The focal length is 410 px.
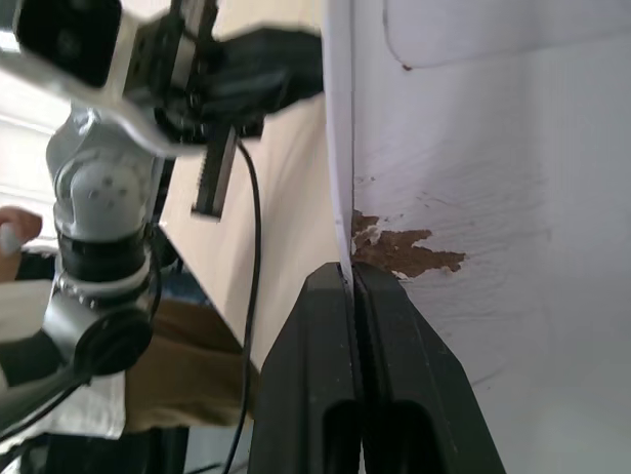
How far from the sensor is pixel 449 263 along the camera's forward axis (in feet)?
0.358

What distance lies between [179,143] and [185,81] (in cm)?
3.3

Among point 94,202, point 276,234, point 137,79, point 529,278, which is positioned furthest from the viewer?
point 276,234

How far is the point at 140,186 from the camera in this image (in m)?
0.253

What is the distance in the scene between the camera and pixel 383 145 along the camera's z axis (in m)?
0.119

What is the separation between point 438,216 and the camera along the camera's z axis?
0.371 feet

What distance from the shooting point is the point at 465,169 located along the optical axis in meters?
0.116

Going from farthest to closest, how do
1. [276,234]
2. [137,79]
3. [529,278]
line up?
1. [276,234]
2. [137,79]
3. [529,278]

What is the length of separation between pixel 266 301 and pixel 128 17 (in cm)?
22.1

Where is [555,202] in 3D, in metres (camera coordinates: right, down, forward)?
(0.066, -0.009, 0.111)

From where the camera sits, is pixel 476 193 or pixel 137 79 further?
pixel 137 79

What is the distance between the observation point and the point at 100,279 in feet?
0.913

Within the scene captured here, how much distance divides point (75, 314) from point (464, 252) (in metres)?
0.281

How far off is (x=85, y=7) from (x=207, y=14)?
5.1cm

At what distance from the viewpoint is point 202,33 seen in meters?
0.170

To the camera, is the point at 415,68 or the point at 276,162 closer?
the point at 415,68

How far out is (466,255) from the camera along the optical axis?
0.361 feet

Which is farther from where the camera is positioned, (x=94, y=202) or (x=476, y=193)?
(x=94, y=202)

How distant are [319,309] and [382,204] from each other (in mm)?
48

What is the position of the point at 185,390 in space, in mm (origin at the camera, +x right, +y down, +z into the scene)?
(-284, 337, 877)

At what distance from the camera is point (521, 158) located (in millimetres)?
115

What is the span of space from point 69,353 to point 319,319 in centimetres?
29.4

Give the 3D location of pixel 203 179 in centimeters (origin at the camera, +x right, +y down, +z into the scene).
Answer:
(-5.2, -2.7, 18.7)
